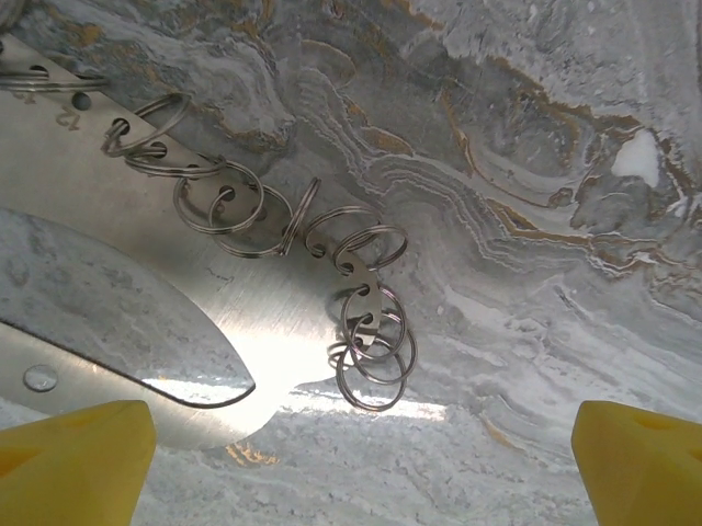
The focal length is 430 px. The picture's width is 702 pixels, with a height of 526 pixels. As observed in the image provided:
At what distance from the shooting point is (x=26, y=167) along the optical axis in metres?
0.106

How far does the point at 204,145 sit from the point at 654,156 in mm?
152

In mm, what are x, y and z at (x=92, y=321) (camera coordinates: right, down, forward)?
(-72, 16, 117)

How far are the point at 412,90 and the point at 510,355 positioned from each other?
0.097 meters

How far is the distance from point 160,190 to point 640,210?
6.36 inches

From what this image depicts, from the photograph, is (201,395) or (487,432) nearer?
(201,395)

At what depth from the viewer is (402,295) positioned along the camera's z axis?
0.456ft

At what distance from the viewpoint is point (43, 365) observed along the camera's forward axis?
116mm

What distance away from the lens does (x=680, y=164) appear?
0.156m

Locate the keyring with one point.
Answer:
(374, 323)

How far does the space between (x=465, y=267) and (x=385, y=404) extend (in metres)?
0.054

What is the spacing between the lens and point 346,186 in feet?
0.417

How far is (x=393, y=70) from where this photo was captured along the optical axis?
0.123m

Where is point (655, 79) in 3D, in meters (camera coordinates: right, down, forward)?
(0.103, -0.063, 0.146)

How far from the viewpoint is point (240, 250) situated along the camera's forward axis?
123mm

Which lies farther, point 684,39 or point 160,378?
point 684,39

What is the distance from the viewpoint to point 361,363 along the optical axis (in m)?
0.140

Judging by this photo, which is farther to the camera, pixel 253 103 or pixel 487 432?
pixel 487 432
